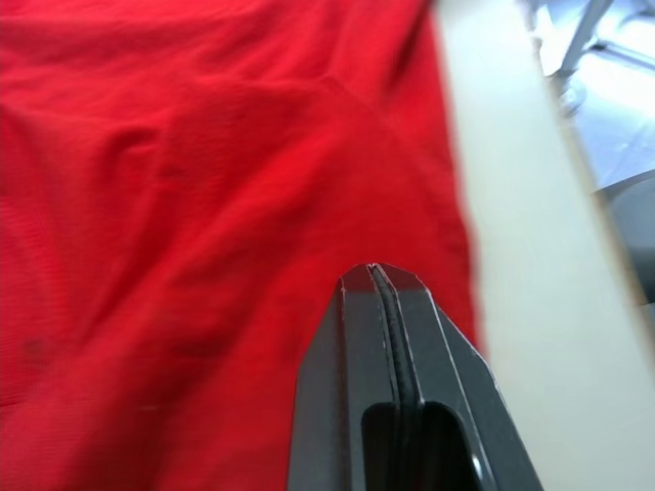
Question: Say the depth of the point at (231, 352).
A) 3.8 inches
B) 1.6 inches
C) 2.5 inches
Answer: A

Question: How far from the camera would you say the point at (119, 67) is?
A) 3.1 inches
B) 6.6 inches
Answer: B

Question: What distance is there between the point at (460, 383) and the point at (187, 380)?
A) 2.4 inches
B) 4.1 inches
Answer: A

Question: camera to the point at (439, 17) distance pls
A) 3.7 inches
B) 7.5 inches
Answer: B

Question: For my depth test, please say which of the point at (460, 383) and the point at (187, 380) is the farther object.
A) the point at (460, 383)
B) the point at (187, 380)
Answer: B

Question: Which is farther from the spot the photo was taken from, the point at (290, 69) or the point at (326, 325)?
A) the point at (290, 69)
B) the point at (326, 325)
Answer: A

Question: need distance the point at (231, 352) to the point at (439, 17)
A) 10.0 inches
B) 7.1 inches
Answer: B

